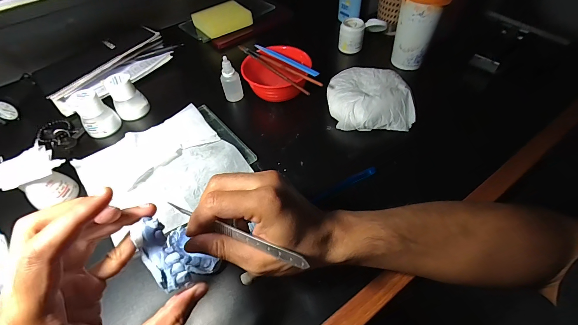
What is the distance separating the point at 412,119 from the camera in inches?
16.41

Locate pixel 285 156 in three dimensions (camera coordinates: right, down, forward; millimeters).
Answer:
(-5, -8, 407)

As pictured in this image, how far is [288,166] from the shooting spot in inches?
15.54

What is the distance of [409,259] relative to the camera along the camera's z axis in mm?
261

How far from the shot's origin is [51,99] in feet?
1.549

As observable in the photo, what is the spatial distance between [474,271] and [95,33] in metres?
0.747

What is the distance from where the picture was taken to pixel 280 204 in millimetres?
226

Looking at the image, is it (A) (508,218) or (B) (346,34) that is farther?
(B) (346,34)

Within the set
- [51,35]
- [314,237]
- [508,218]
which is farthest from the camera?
[51,35]

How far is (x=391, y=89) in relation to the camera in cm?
42.1

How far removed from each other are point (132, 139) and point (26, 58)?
1.120 ft

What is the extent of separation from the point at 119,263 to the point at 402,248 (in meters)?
0.236

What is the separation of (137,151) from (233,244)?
24.0cm

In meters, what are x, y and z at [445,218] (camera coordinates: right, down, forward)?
(0.148, 0.053, 0.270)

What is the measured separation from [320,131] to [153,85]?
34.9cm

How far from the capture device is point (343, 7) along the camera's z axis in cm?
59.9

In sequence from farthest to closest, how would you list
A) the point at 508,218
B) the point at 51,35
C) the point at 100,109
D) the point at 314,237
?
the point at 51,35 → the point at 100,109 → the point at 508,218 → the point at 314,237

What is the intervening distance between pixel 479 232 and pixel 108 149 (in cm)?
45.0

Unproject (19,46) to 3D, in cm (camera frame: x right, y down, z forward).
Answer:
(-49.1, -21.1, 52.5)

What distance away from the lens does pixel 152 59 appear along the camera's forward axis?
54.8 centimetres

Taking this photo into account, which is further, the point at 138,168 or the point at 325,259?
the point at 138,168

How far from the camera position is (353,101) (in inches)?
16.13

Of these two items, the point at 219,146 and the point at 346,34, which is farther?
the point at 346,34
